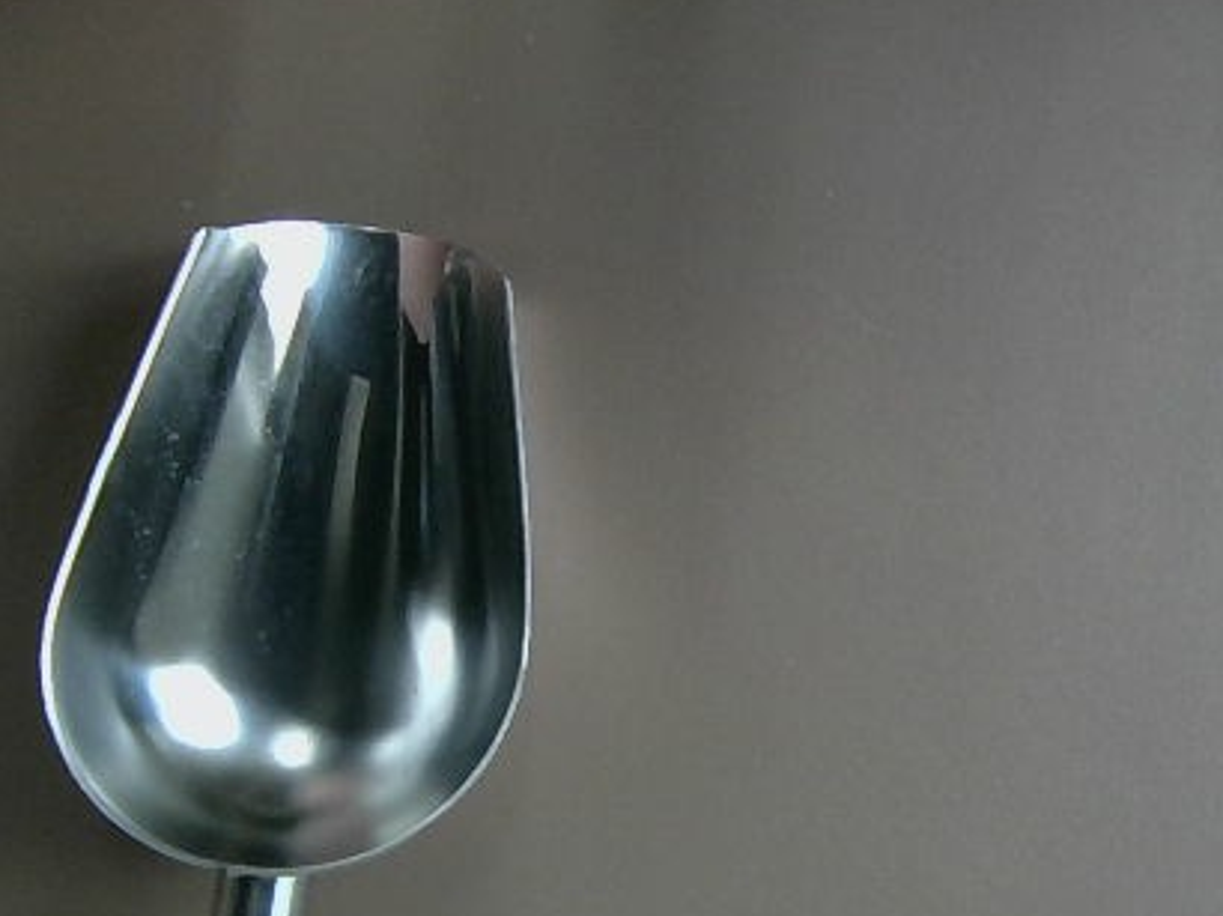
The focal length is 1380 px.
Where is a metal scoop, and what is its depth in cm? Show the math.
Position in the image: (296, 634)
Opposite edges: (43, 689), (425, 826)
Apparent span = √((425 − 43)² + (826 − 689)²) = 406 px
Real span ≈ 8.1 cm
Depth = focal length × real span ÷ apparent span = 1380 × 8.1 ÷ 406 = 27.5 cm
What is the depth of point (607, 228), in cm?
32.9
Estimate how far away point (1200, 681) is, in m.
0.34
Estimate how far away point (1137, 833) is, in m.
0.34
